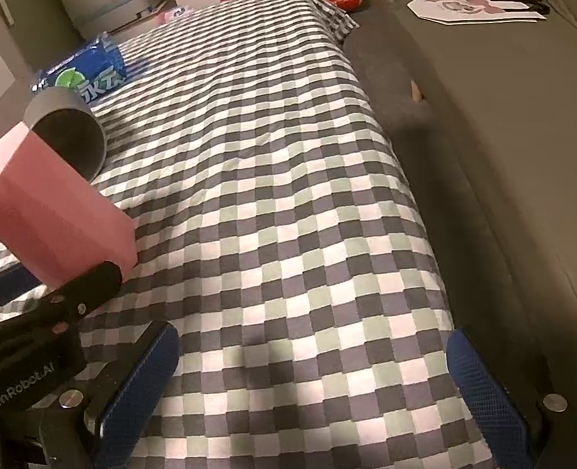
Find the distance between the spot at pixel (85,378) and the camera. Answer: 6.1 in
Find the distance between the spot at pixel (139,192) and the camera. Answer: 8.9 in
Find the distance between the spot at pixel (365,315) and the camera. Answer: 5.4 in
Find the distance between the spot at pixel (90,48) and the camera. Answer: 12.1 in
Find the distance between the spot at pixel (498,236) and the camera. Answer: 18.4 in
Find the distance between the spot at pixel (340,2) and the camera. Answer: 56.1 in
